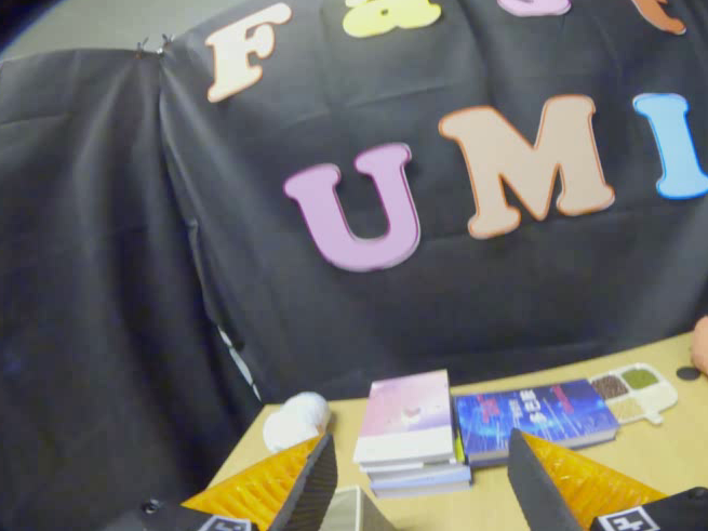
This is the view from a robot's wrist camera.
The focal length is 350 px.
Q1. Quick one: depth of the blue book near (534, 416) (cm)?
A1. 46.5

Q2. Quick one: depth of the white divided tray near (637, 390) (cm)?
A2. 46.1

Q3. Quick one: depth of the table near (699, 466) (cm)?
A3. 23.5

